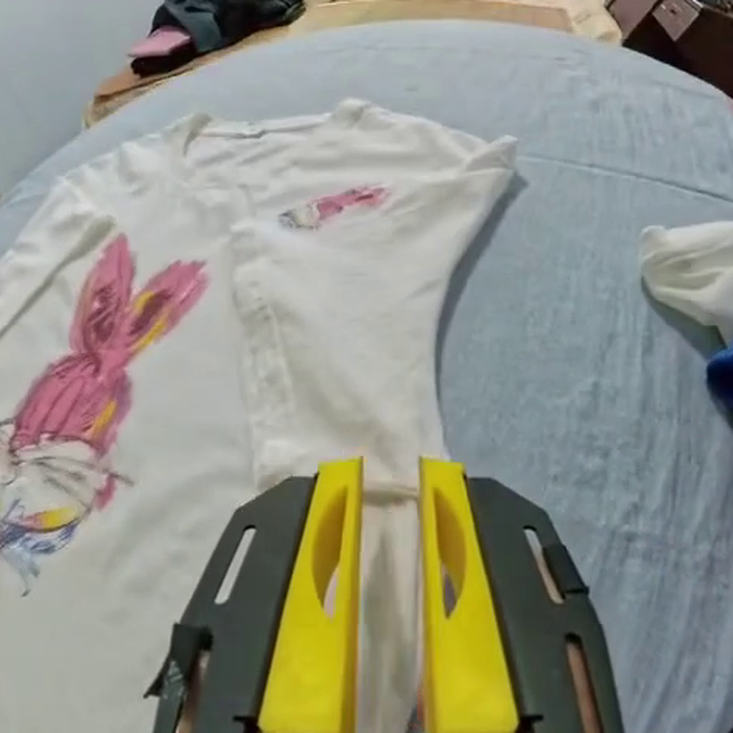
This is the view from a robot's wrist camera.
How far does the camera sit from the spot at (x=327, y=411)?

About 0.246 metres from the camera.

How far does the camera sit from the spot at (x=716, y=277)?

About 0.226 metres from the camera.

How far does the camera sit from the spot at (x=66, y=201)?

About 0.484 metres from the camera.

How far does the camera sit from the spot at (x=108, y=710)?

About 0.172 metres from the camera.

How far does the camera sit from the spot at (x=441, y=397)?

About 0.244 metres from the camera.

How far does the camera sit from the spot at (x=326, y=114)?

About 0.450 metres from the camera.

